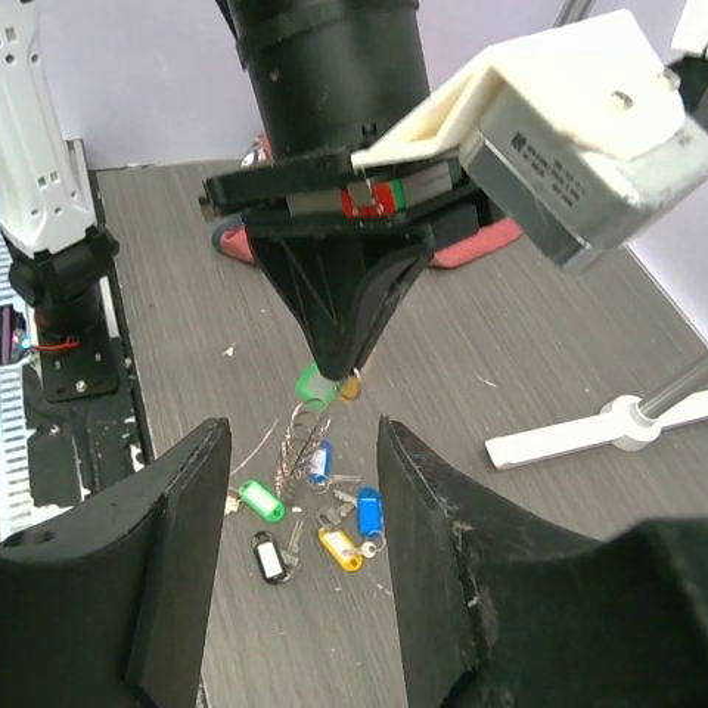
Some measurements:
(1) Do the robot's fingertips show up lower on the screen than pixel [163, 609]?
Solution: No
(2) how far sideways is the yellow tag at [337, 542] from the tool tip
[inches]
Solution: 1 in to the right
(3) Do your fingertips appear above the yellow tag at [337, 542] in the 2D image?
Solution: Yes
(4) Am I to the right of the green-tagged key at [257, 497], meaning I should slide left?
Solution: Yes
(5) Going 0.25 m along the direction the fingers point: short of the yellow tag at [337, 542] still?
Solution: No
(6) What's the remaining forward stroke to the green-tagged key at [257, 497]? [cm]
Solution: About 17 cm
